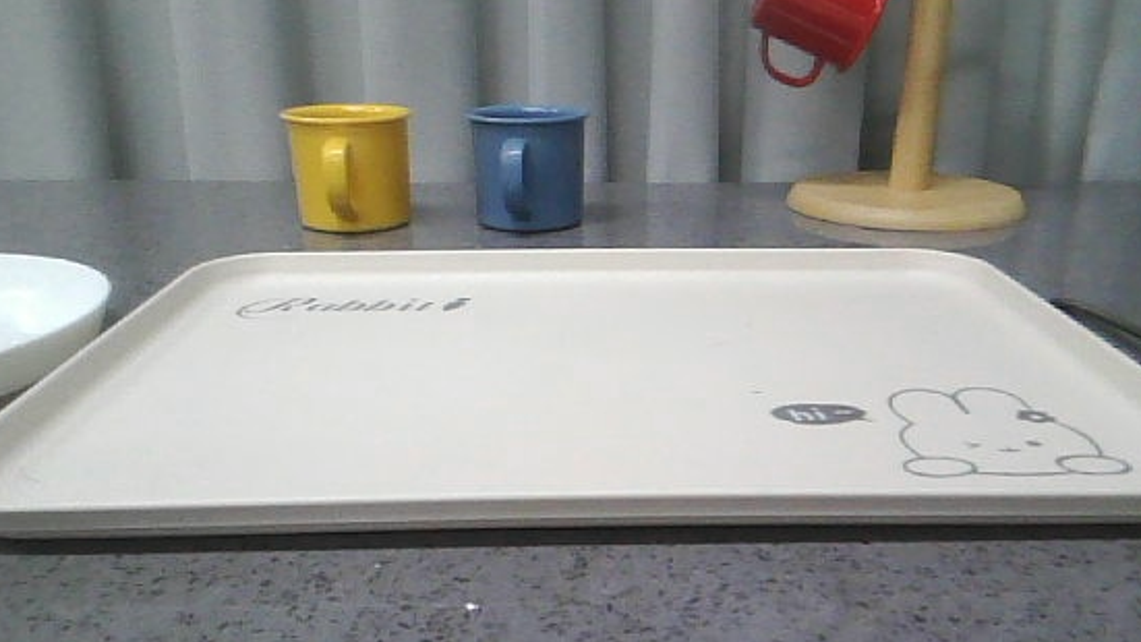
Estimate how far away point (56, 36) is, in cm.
74.4
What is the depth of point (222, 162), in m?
0.771
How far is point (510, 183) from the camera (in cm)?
58.3
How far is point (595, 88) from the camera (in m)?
0.759
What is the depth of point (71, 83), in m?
0.756
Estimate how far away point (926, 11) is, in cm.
63.0
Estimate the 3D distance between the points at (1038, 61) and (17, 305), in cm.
73.8
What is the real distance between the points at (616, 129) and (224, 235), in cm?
31.8
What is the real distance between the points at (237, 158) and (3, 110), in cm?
17.0
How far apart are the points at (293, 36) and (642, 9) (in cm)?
26.8
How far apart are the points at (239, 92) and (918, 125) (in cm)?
48.4
